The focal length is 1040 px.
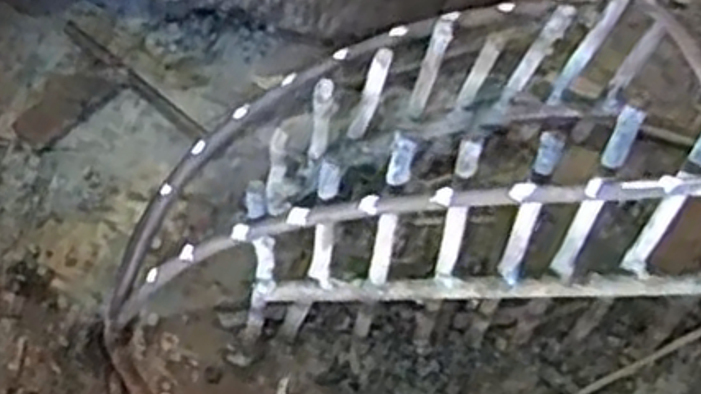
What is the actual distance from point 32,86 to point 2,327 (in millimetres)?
102

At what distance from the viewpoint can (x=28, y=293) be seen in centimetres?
36.1

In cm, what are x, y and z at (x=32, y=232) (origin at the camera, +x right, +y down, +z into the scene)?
(-11.6, 1.3, 37.3)

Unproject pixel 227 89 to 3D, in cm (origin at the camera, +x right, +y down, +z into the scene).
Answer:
(-4.9, -4.2, 41.1)

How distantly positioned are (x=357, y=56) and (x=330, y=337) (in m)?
0.10

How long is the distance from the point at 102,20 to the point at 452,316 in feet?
0.61

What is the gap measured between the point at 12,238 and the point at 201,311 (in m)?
0.07

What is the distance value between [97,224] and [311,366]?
95 mm

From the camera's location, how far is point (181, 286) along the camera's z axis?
14.57 inches

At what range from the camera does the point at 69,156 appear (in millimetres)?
390

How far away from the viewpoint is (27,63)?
408 millimetres

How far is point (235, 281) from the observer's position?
373 mm

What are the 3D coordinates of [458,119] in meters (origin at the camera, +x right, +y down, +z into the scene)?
(0.038, -0.027, 0.370)

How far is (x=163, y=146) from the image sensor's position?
0.40 m

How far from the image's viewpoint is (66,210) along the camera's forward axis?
37.9 centimetres

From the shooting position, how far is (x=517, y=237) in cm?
30.6

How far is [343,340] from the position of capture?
1.190 ft
